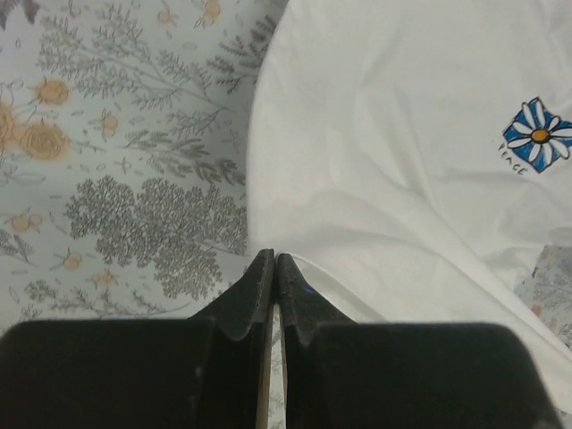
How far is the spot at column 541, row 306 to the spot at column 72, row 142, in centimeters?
59.0 cm
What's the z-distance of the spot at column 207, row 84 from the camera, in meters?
0.304 m
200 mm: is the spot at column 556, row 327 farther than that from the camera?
yes
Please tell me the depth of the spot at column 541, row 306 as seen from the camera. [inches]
18.7 in
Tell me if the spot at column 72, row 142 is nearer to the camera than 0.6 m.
yes
